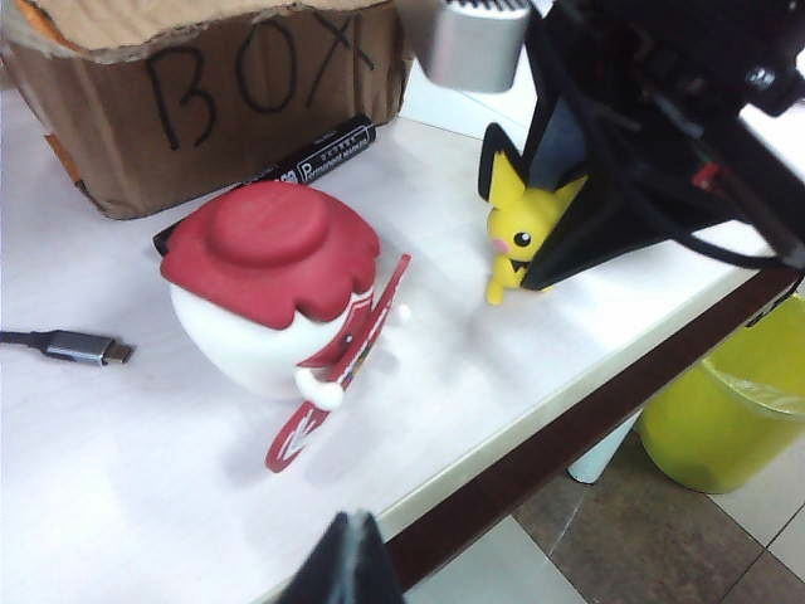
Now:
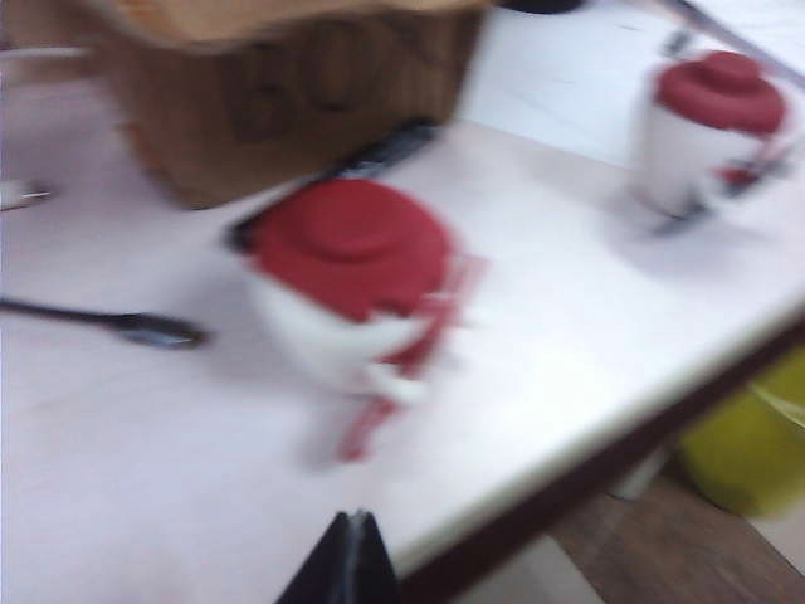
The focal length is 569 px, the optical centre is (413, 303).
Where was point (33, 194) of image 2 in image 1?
out of view
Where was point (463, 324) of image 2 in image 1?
[395, 323]
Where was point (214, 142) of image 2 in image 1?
[137, 149]
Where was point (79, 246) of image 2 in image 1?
[1, 261]
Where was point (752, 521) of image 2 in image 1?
[714, 497]
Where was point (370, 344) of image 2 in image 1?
[288, 350]
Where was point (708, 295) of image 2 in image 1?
[638, 283]
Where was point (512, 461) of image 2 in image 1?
[444, 458]
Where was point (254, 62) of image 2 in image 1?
[173, 66]
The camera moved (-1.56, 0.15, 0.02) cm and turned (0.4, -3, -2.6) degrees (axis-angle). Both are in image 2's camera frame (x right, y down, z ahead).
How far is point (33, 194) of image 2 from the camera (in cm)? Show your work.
In image 1: out of view, so can't triangulate
Depth by eye: about 28.2 cm
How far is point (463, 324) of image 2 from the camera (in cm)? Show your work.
In image 1: (395, 323)
Lens distortion: small
With the camera's turn undone = (395, 323) rotated by (-0.4, 3, 2.6) degrees = (424, 327)
Shift in x = 424 - 463 = -39 px
Pixels from centre = 424 - 413 = 11 px
Depth = (focal length * move right - pixels from centre * move ahead) / shift = (569 * (-1.56) - 11 * 0.02) / (-39) = (-887.64 - 0.22) / (-39) = -887.86 / (-39) = 22.8 cm
